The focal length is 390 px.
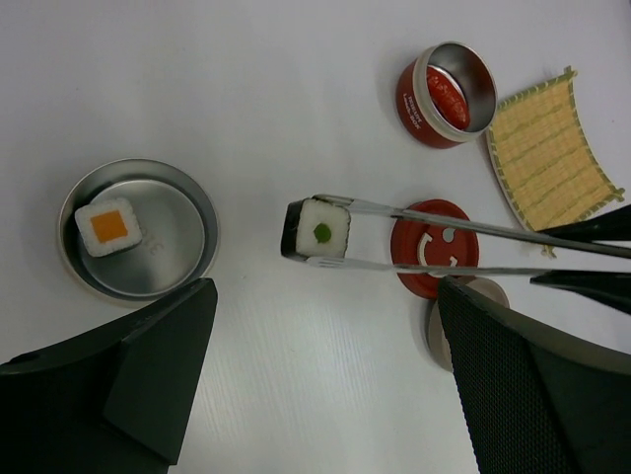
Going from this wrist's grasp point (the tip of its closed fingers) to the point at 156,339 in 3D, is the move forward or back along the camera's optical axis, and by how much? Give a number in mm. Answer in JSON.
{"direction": "back", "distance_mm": 49}

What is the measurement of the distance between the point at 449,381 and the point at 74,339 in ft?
1.437

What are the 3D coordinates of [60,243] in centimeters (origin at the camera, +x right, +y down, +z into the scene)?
(-18.0, 0.4, 26.4)

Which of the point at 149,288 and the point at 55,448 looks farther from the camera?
the point at 149,288

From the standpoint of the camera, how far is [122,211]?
299 millimetres

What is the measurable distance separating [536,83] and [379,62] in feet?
0.934

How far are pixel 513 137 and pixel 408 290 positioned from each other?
0.276 m

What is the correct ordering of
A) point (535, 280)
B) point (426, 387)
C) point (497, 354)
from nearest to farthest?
point (497, 354) < point (535, 280) < point (426, 387)

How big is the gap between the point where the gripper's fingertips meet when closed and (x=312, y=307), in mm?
243

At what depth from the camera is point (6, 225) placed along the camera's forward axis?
0.291m

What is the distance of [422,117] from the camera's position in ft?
1.394

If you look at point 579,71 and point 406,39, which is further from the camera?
point 579,71

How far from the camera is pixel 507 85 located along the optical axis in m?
0.548

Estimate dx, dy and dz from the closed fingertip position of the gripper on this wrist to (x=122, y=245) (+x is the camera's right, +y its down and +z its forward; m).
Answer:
(-0.154, -0.013, 0.147)

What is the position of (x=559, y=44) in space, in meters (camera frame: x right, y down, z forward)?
(0.384, -0.309, 0.612)

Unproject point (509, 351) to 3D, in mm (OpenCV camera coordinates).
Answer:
(44, 27, 90)

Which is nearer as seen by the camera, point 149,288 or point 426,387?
point 149,288

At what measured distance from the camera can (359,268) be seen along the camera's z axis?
1.360ft

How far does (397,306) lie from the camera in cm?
42.9

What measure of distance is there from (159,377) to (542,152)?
60.6 cm

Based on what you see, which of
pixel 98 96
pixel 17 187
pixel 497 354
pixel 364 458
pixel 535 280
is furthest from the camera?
pixel 364 458

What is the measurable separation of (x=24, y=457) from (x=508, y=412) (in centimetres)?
9.8

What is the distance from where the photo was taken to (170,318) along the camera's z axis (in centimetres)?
10.9

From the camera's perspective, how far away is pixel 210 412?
33.7 centimetres

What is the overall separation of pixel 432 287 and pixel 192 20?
1.218 feet

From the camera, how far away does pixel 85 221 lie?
0.938 ft

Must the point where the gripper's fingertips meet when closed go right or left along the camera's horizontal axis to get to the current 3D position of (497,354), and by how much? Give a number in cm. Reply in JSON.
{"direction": "right", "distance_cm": 4.4}
